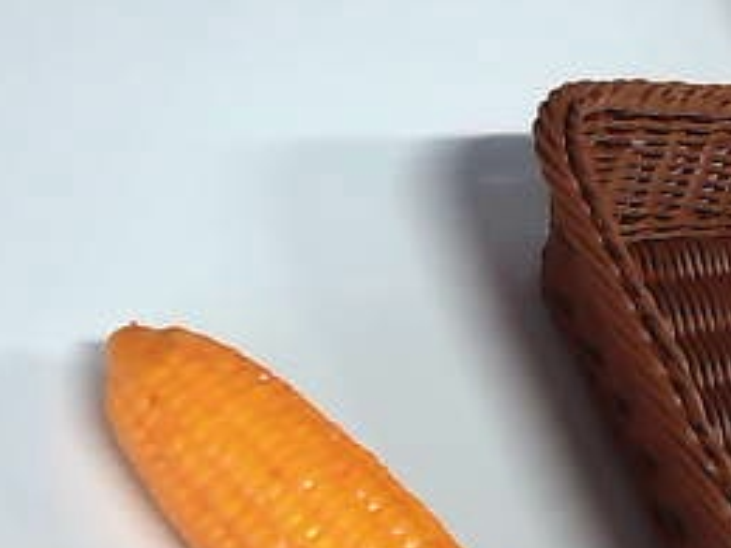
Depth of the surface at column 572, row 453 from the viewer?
40.6 centimetres.
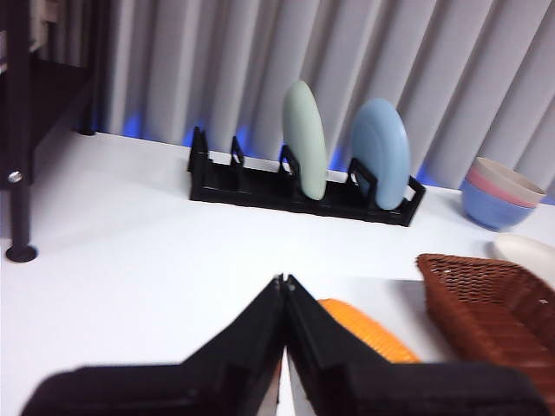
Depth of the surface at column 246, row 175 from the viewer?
67.9 centimetres.
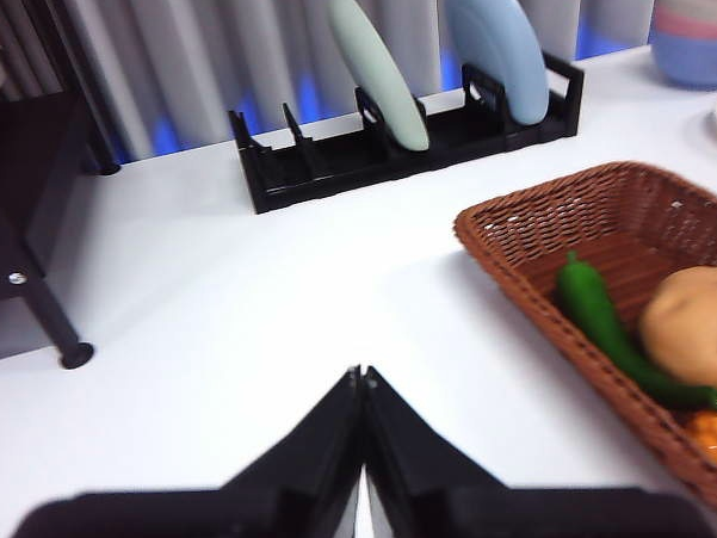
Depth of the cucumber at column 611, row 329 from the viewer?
35.7 centimetres.
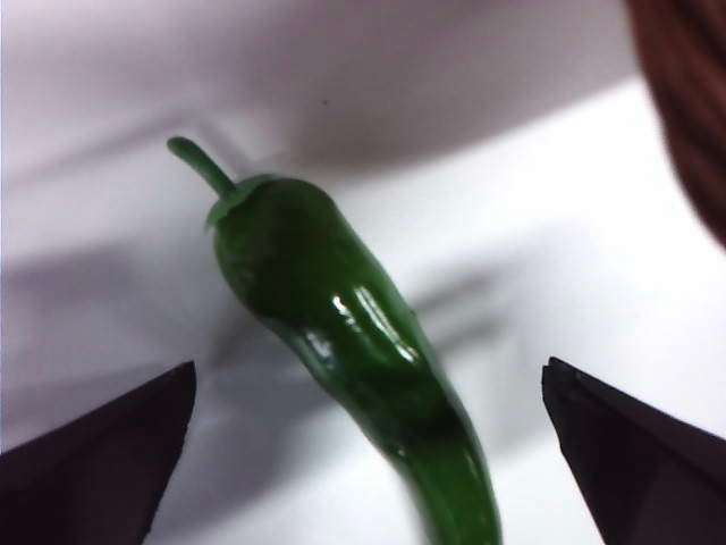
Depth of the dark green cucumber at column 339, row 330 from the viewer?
11.7 centimetres.
